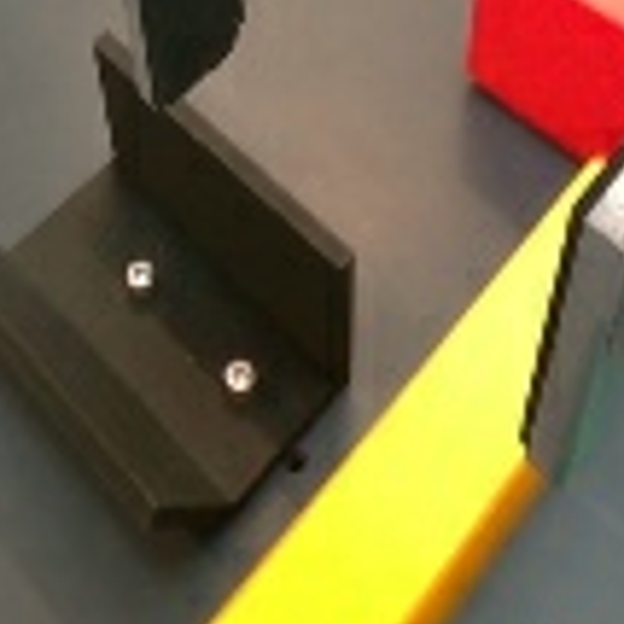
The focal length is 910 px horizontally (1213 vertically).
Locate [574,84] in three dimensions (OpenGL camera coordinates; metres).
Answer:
(0.099, 0.064, -0.348)

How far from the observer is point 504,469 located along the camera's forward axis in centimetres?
25.5

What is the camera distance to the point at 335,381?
30.8 centimetres

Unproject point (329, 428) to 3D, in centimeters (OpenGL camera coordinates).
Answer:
(0.6, -3.0, -30.7)

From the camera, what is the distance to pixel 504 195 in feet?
1.173

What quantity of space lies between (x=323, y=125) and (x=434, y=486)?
15.9cm

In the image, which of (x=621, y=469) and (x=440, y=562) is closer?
(x=440, y=562)

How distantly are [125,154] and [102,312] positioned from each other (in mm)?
51

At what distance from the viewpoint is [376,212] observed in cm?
35.4

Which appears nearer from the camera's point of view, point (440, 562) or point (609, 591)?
point (440, 562)

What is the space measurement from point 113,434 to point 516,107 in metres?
0.197

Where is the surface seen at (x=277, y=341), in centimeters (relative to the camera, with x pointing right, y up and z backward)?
(-1.2, -0.8, -31.6)

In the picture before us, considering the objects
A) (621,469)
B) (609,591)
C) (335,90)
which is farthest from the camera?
(335,90)

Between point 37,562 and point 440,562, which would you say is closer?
point 440,562

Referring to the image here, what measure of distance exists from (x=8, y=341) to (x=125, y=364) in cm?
4.4

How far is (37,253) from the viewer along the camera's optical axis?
0.337 m

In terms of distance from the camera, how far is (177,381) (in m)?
0.309

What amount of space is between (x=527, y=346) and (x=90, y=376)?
138 mm

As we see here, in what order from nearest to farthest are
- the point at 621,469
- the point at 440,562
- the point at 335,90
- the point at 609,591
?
the point at 440,562, the point at 609,591, the point at 621,469, the point at 335,90

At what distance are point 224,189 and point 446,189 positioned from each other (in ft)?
0.320

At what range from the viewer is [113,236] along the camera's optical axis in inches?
13.40

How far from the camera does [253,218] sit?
29.9 cm

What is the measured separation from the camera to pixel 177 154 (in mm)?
317
